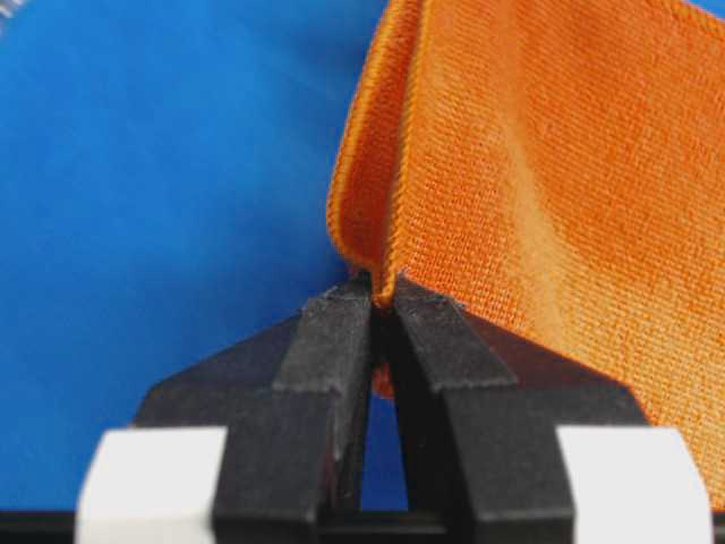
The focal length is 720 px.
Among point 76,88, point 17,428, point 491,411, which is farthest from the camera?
point 76,88

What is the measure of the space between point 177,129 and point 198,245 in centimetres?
4.2

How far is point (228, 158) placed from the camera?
0.229 meters

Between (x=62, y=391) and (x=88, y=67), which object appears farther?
(x=88, y=67)

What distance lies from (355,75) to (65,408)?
136mm

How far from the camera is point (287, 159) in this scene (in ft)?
0.747

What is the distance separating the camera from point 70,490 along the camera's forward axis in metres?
0.190

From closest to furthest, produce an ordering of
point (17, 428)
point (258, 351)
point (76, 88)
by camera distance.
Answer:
point (258, 351) < point (17, 428) < point (76, 88)

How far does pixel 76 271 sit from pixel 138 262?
0.061ft

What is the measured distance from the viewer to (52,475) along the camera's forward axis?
0.191m

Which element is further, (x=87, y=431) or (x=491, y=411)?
(x=87, y=431)

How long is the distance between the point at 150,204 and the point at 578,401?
0.569 ft

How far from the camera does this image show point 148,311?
0.689ft

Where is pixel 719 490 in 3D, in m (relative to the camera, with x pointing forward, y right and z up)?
(0.185, 0.096, -0.058)

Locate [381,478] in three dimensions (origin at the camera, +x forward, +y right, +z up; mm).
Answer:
(189, 8, -55)

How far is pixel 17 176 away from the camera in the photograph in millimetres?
226

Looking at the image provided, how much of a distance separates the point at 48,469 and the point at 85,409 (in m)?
0.018

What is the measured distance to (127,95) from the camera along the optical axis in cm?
23.9

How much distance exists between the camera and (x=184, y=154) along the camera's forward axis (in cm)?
23.0

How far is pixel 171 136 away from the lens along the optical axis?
0.763 feet

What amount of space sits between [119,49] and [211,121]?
0.045 m

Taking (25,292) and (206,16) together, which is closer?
(25,292)

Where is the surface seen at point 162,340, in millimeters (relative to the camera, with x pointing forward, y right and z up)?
(207, -54, -21)
